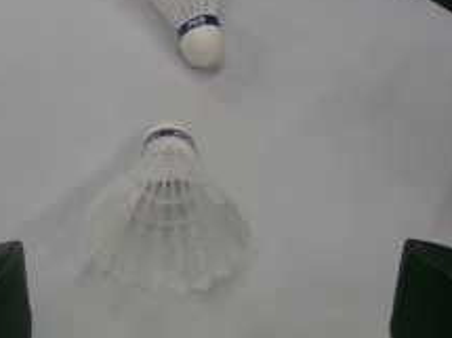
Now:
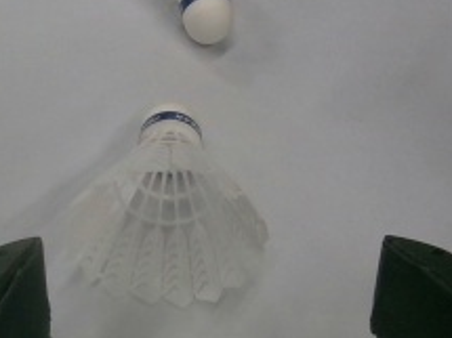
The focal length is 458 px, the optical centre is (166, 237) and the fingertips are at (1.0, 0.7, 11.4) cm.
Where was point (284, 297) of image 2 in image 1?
[266, 286]
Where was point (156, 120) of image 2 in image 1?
[157, 136]
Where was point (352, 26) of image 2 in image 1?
[331, 49]
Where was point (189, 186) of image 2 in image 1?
[185, 192]
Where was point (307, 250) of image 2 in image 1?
[287, 247]
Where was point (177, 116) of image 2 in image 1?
[175, 133]
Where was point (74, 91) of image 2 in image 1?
[84, 109]
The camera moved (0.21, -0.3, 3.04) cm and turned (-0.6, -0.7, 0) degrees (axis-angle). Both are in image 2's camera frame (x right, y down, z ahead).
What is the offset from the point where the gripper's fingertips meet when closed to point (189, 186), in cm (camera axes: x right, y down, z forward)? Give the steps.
Match in image 1: (185, 192)
Lens distortion: small
Corrected for the turn = (185, 192) rotated by (0.6, 0.7, 0) degrees = (191, 187)
Shift in x = 191 − 189 = 2 px, too small to triangulate
Depth ≈ 19.5 cm
Right of the camera = (x − centre x) × depth ÷ focal length = (189 − 166) × 19.5 ÷ 458 = 1.0 cm
Down from the camera = (y − centre y) × depth ÷ focal length = (186 − 237) × 19.5 ÷ 458 = -2.2 cm
From the fingertips = (right, down, depth) − fingertips = (1.0, -2.2, 19.5) − (1.0, 0.7, 11.4) = (0.0, -2.9, 8.1) cm
Between the fingers? no
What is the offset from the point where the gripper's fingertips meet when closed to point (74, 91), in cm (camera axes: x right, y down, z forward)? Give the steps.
Match in image 1: (84, 109)
Lens distortion: small, but the parallax is too slight for a reliable depth
Depth ≈ 20.8 cm
Right of the camera = (x − centre x) × depth ÷ focal length = (74 − 166) × 20.8 ÷ 458 = -4.2 cm
Down from the camera = (y − centre y) × depth ÷ focal length = (91 − 237) × 20.8 ÷ 458 = -6.6 cm
From the fingertips = (right, down, depth) − fingertips = (-4.2, -6.6, 20.8) − (1.0, 0.7, 11.4) = (-5.2, -7.3, 9.4) cm
Between the fingers? no
